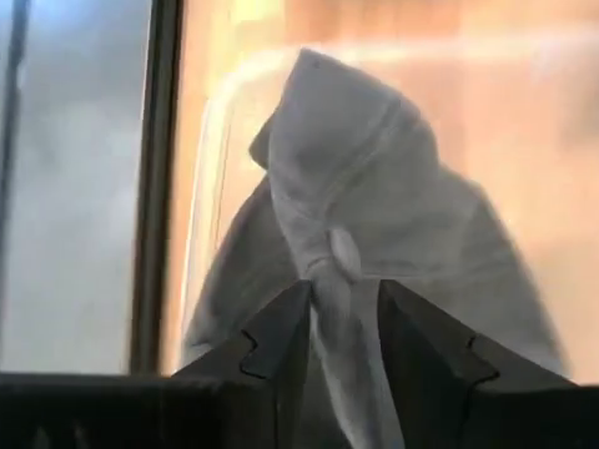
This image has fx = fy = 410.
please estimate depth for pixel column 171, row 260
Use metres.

about 0.342 m

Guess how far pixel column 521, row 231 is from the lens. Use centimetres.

about 27.5 cm

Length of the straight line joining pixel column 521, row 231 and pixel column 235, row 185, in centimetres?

about 21.9 cm

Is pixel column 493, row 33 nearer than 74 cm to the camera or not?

yes

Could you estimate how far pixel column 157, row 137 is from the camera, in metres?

about 0.349 m

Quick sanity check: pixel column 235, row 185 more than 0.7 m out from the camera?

no

